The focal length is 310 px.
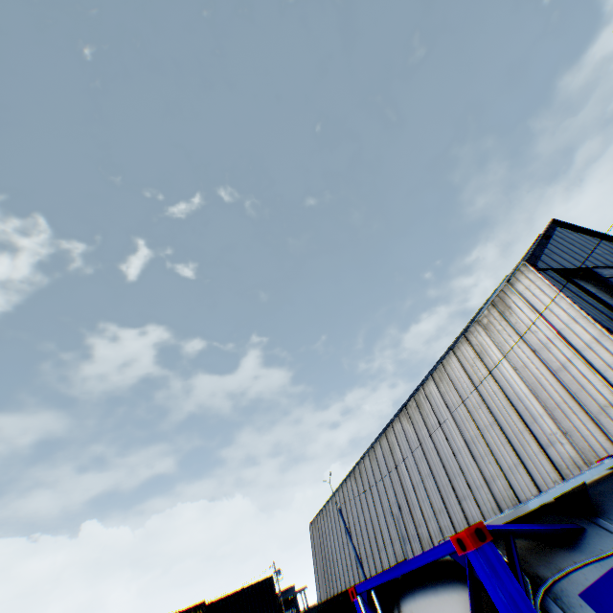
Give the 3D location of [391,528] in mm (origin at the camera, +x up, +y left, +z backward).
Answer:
(-18662, -7134, -25797)

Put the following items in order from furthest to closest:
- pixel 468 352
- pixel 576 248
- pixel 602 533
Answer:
pixel 576 248 > pixel 468 352 > pixel 602 533

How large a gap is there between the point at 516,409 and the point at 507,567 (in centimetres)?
1680

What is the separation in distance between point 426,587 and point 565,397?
48.6 feet

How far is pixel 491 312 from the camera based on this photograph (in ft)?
59.0

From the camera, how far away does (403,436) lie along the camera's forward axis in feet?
82.9

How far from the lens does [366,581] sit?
3953 millimetres

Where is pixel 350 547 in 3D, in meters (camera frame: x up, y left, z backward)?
(-25.76, -4.66, -32.78)

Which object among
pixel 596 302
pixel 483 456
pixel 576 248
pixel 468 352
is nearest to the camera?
pixel 596 302

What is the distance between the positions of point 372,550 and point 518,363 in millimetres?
23709

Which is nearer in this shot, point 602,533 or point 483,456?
point 602,533

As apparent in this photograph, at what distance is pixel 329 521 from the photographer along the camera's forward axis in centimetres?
3878

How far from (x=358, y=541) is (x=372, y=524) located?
4262 mm

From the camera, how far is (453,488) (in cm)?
1958

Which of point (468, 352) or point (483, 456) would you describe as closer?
point (483, 456)

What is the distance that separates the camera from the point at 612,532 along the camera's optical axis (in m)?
3.09

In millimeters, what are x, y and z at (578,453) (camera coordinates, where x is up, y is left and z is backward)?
(-6273, -11586, -13078)

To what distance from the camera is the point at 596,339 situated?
1281cm

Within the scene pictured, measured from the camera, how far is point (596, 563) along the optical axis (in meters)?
2.77

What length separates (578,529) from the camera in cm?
311

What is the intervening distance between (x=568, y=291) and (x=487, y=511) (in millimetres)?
12712

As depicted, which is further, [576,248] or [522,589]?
[576,248]

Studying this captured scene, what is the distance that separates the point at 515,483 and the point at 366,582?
16.3m
